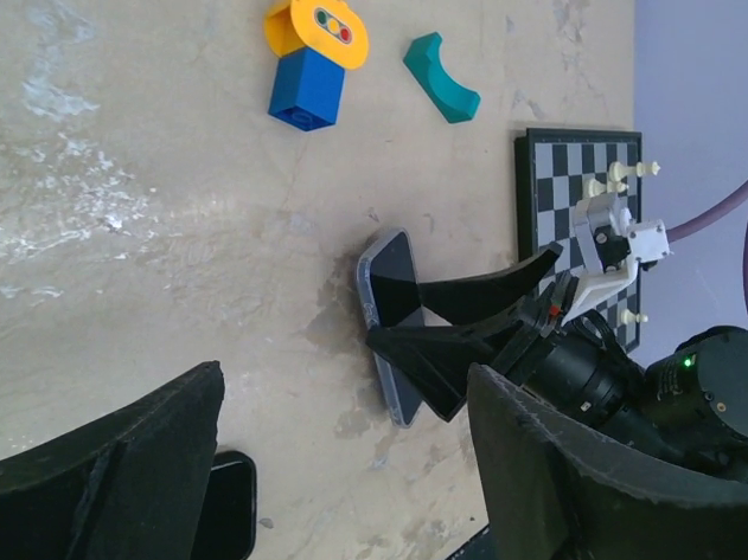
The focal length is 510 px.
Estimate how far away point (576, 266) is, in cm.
60.8
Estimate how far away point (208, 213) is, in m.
0.306
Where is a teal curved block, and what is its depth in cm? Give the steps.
Location: (456, 100)
Edge pixels: (416, 39), (469, 120)
Size in pixels = sqrt((469 - 416)^2 + (120 - 39)^2) = 97 px
Real size: about 8.0 cm
Distance from the camera = focal length * real size / size in pixels = 510 * 8.0 / 97 = 42.1 cm
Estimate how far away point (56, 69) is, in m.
0.246
